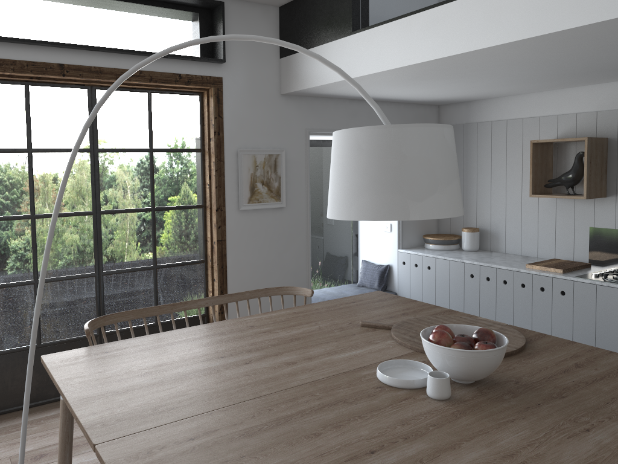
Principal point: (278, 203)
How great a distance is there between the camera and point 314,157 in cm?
528

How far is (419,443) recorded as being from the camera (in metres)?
1.56

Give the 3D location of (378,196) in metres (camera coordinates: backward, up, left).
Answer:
(-1.61, 0.02, -0.30)

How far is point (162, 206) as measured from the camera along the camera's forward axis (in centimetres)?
398

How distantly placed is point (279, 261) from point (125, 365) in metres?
2.28

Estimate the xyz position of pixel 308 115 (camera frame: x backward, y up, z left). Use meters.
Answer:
(-4.49, 0.74, -0.25)

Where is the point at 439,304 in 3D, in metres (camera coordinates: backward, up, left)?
(-4.75, -0.90, -1.44)

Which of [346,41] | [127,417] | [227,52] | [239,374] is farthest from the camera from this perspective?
[227,52]

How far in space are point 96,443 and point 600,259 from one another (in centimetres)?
396

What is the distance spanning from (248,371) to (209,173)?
7.20 ft

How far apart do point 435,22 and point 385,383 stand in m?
2.02

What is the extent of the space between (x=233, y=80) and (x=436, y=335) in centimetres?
271

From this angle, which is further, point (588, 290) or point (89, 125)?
point (588, 290)

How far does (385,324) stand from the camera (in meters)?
2.66

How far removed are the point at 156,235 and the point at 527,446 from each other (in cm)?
296

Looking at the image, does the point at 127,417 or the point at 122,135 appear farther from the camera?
the point at 122,135

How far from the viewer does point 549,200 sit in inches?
175

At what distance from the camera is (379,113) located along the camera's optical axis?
5.87 ft

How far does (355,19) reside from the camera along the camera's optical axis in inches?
141

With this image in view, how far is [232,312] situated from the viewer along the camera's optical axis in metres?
4.18

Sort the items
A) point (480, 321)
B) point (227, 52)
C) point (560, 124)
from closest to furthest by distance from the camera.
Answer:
point (480, 321) < point (227, 52) < point (560, 124)

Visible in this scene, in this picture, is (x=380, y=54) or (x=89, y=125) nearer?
(x=89, y=125)

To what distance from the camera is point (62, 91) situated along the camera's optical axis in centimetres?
356
